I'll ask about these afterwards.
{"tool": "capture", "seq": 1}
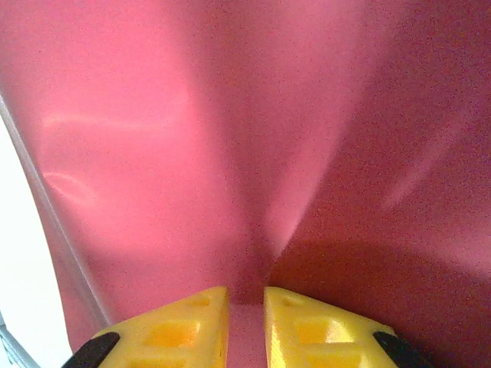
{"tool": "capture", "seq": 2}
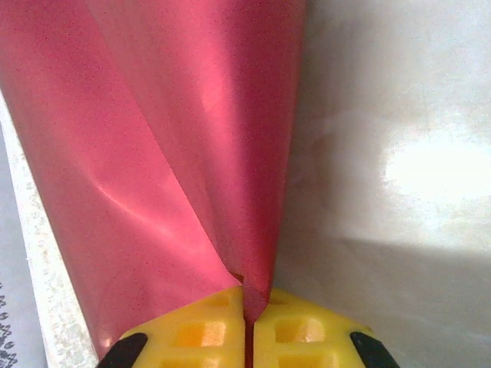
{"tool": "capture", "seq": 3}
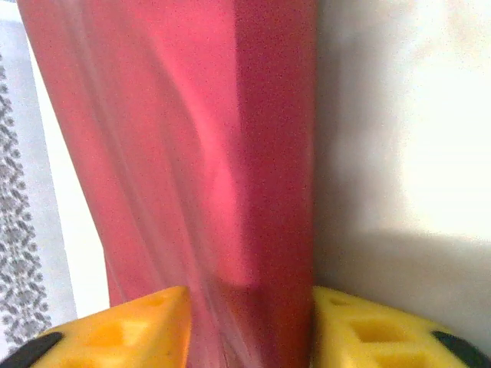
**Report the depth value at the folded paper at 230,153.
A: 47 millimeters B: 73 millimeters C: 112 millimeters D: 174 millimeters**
B

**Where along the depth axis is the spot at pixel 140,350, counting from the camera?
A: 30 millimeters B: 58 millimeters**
B

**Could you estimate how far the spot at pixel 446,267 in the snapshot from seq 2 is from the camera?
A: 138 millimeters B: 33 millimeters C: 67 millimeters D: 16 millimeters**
C

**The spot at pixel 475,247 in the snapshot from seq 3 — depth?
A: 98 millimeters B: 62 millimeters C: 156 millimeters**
B

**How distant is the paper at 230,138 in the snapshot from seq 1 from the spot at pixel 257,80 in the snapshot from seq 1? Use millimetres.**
18 millimeters

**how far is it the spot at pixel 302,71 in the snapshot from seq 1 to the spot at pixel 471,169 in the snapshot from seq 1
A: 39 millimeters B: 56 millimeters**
A

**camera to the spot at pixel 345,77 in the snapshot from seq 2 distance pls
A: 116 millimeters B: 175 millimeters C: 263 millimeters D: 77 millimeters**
D

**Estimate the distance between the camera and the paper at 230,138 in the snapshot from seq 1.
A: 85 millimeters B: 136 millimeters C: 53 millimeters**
A

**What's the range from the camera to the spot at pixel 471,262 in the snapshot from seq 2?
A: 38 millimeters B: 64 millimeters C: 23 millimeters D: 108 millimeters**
B

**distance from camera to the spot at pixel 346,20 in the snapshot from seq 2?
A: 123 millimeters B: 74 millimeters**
B

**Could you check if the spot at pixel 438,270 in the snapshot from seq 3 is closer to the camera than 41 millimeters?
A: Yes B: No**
B

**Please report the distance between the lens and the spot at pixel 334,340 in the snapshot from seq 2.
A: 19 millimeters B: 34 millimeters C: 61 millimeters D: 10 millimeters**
C

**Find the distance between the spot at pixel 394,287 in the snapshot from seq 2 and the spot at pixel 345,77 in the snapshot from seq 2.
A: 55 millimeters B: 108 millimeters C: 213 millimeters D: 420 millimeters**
A

